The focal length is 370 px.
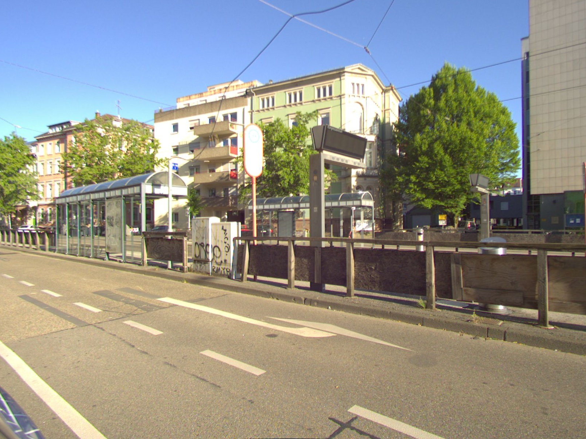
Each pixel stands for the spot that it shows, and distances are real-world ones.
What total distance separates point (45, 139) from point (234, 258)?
213 feet

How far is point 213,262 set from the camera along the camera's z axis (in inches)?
360

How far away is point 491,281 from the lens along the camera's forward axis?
503 centimetres

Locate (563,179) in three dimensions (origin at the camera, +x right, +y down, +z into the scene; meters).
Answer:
(23.83, -3.45, 32.20)

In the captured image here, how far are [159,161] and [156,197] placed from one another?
3362 centimetres

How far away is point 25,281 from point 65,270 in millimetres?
2108

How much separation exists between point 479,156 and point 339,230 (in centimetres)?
1368

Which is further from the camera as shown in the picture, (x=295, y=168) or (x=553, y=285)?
(x=295, y=168)

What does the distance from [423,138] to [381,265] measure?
89.2 ft

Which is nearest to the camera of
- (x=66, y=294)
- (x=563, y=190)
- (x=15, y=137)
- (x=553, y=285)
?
(x=553, y=285)

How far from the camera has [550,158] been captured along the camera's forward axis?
32864mm

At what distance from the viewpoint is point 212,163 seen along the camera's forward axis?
43.3 m

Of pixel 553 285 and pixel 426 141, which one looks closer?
pixel 553 285

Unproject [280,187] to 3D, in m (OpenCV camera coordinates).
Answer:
(-1.11, -2.80, 32.83)

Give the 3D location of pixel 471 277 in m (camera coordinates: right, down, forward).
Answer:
(2.53, 0.80, 5.19)

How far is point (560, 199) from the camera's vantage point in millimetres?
32658

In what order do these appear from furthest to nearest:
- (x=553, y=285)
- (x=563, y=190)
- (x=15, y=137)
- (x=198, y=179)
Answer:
(x=15, y=137)
(x=198, y=179)
(x=563, y=190)
(x=553, y=285)

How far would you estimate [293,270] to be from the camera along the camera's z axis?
24.0 feet

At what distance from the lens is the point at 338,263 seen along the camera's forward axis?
6.71 m

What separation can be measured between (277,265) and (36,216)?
6985cm

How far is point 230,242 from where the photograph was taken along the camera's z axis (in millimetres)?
8740

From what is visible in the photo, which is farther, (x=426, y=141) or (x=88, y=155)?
(x=88, y=155)

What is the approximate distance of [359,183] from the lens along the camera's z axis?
34500 millimetres
